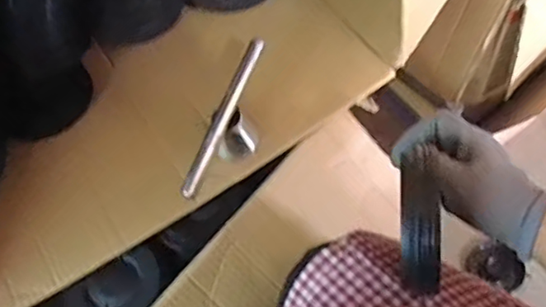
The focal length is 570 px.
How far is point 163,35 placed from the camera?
75.6 centimetres

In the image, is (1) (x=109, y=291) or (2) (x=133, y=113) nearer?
(1) (x=109, y=291)

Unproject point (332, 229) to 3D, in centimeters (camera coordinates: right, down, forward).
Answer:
(7.3, 9.3, 69.5)

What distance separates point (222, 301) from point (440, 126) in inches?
12.61

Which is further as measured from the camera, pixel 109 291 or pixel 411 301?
pixel 109 291

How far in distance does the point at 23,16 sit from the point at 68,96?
109 millimetres

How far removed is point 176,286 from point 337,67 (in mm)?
327

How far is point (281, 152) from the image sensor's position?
2.232ft

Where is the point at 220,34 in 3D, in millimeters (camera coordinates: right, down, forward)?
(-69, -157, 749)

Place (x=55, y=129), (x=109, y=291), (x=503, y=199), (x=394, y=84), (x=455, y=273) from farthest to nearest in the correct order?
(x=394, y=84) > (x=55, y=129) > (x=109, y=291) > (x=455, y=273) > (x=503, y=199)

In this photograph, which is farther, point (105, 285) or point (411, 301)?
point (105, 285)

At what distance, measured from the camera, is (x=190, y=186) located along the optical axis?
0.60 meters

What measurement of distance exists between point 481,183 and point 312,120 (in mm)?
278

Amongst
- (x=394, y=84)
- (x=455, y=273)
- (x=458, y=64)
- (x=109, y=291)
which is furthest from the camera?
(x=394, y=84)

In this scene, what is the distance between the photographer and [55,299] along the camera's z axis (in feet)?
2.08

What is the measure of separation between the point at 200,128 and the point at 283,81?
12.0 cm

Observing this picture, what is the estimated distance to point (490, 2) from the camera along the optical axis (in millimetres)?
789

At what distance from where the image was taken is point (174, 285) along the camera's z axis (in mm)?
616

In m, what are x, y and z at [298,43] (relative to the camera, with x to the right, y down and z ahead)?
(0.033, -0.142, 0.735)

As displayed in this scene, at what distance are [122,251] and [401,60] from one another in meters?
0.39

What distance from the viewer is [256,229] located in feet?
2.18

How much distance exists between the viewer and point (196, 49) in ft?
2.45

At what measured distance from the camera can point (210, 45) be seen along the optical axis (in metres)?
0.74
